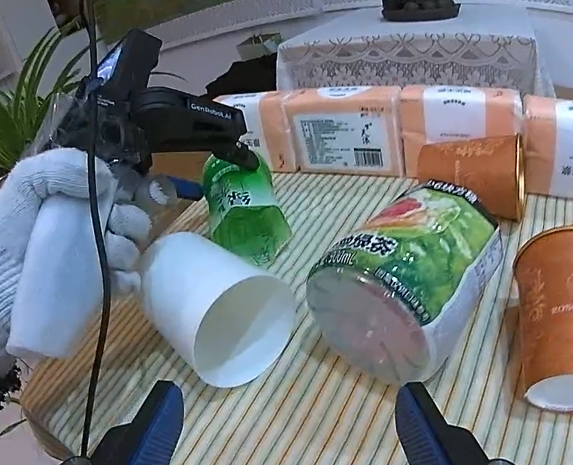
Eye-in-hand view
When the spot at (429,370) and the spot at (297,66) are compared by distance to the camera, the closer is the spot at (429,370).
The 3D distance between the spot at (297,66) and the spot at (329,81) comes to 10.3 centimeters.
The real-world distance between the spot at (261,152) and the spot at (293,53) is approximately 76.7 centimeters.
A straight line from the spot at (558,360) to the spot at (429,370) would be 6.6 centimeters long.
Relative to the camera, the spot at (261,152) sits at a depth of 44.7 centimeters.
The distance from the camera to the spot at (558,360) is 15.1 centimeters.
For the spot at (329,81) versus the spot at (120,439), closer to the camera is the spot at (120,439).
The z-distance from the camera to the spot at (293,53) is 108.4 centimeters.
